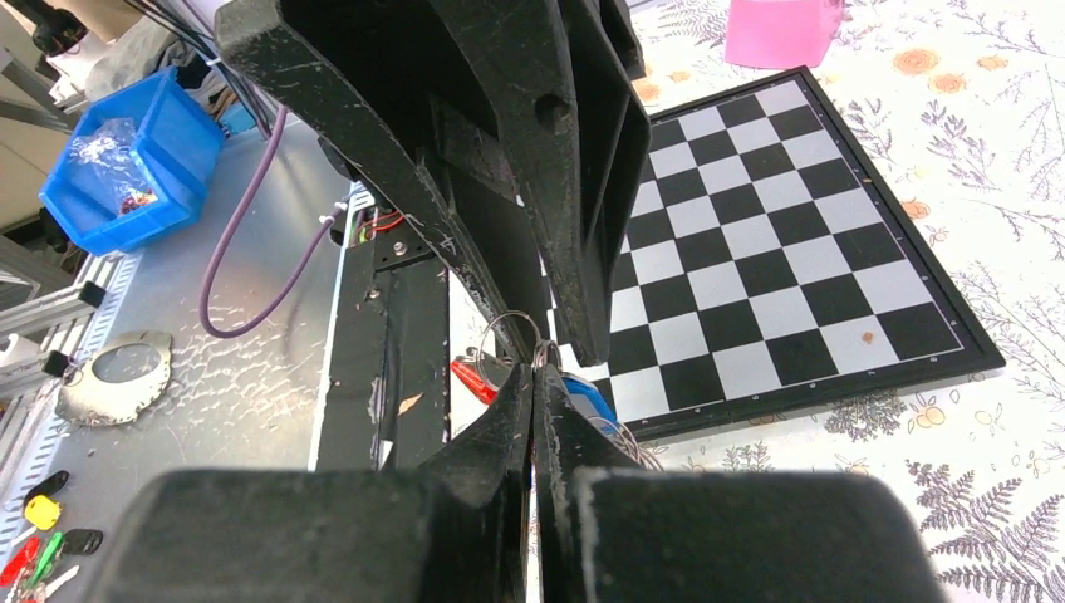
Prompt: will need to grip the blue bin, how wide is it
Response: 9.8 inches.

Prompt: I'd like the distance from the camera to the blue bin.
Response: 27.6 inches.

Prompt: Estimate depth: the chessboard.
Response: 15.7 inches.

